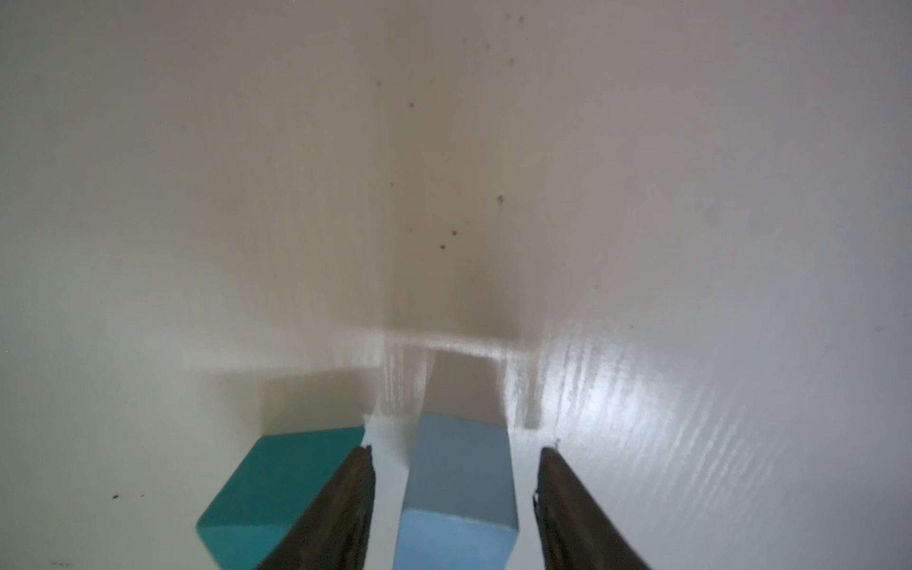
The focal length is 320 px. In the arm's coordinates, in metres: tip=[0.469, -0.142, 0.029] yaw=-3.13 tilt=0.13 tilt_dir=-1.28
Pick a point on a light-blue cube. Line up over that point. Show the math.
Light-blue cube: at (458, 484)
Going straight down, the gripper lands at: (455, 463)
Gap right in the image ≈ 0.001 m
Gap up in the image ≈ 0.006 m (as if seen from straight overhead; perspective puts the point's pixel below the landing spot)
Image right, in the arm's axes = (cos(yaw), sin(yaw)) = (cos(-3.13), sin(-3.13)) = (-1.000, -0.012)
Image up, in the arm's axes = (-sin(yaw), cos(yaw)) = (0.012, -1.000)
Move = gap right * image right + gap up * image up = 0.001 * (-1.000, -0.012) + 0.006 * (0.012, -1.000) = (-0.001, -0.006) m
Target = tip + move = (0.469, -0.142) + (-0.001, -0.006) = (0.468, -0.148) m
Distance to move = sqrt((-0.001)^2 + (-0.006)^2) = 0.006 m
Lined up already (within 0.02 m)? 0.006 < 0.02, so yes
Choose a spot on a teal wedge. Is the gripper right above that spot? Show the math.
Teal wedge: at (281, 484)
Going straight down, the gripper lands at: (455, 463)
Gap right in the image ≈ -0.051 m
Gap up in the image ≈ -0.005 m
Image right, in the arm's axes = (cos(yaw), sin(yaw)) = (cos(-3.13), sin(-3.13)) = (-1.000, -0.012)
Image up, in the arm's axes = (-sin(yaw), cos(yaw)) = (0.012, -1.000)
Move = gap right * image right + gap up * image up = -0.051 * (-1.000, -0.012) + (-0.005) * (0.012, -1.000) = (0.051, 0.006) m
Target = tip + move = (0.469, -0.142) + (0.051, 0.006) = (0.520, -0.136) m
Distance to move = sqrt(0.051^2 + 0.006^2) = 0.051 m
Lined up (within 0.02 m)? 0.051 >= 0.02, so no
